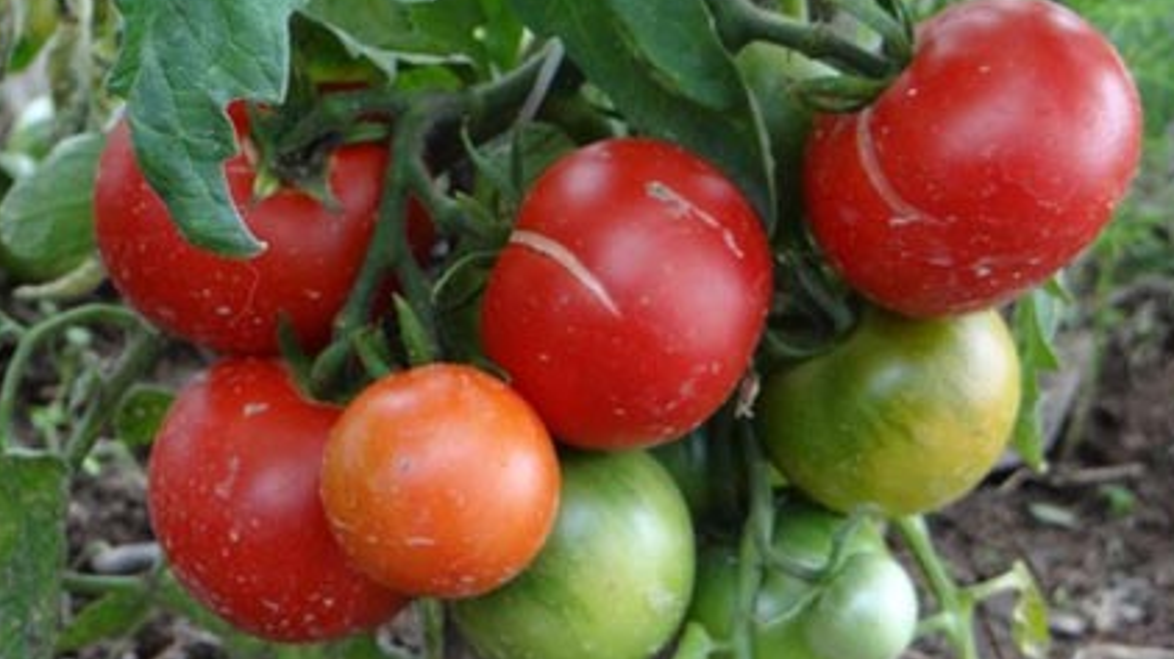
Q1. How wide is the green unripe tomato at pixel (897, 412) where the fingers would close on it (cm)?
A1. 5.5 centimeters

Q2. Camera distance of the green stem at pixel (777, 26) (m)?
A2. 0.551 meters

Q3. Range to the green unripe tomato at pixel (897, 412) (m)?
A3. 0.568 meters

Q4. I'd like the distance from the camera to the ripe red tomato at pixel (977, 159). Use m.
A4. 0.517 meters

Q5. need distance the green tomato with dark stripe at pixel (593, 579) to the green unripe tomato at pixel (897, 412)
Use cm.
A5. 7.3 centimeters

